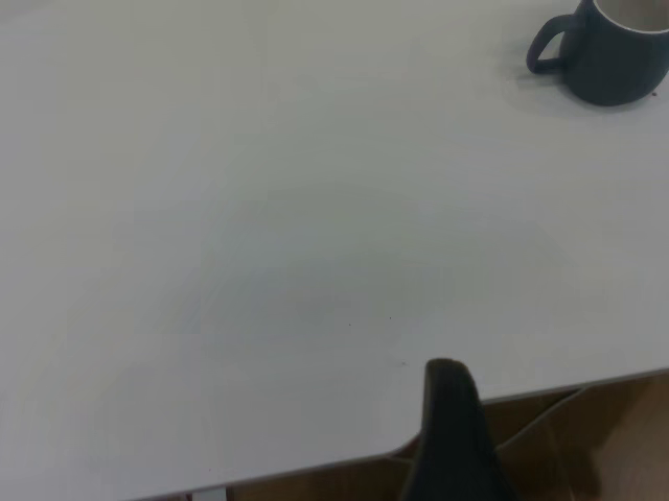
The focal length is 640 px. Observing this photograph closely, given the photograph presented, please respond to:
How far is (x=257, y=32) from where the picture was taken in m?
0.620

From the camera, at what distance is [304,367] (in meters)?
0.478

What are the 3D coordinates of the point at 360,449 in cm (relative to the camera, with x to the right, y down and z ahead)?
(1.3, 13.5, 45.2)

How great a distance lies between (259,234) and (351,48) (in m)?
0.213

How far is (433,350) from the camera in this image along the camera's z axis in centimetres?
48.3

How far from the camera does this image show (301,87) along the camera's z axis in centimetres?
59.1

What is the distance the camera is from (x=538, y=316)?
494 millimetres

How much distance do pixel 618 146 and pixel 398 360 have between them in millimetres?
276

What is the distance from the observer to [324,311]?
497mm

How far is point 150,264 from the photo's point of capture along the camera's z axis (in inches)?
20.27

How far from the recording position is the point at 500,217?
0.531 m

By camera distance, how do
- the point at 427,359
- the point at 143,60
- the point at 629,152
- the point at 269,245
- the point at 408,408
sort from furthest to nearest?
the point at 143,60
the point at 629,152
the point at 269,245
the point at 427,359
the point at 408,408

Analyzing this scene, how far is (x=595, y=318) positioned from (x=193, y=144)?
14.26 inches

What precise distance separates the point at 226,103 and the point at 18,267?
0.734ft

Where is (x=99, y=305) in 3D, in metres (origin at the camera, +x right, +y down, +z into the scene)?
(-0.188, 0.037, 0.500)

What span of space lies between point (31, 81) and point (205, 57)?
159 mm

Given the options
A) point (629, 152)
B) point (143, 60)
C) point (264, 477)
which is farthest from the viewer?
point (143, 60)

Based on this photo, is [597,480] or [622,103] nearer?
[622,103]

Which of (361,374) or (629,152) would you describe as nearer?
(361,374)

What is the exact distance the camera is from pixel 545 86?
59.0 cm

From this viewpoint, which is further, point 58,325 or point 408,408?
point 58,325

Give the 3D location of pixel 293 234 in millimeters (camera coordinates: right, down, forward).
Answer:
(-40, -20, 526)

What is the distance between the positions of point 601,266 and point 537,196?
0.077m
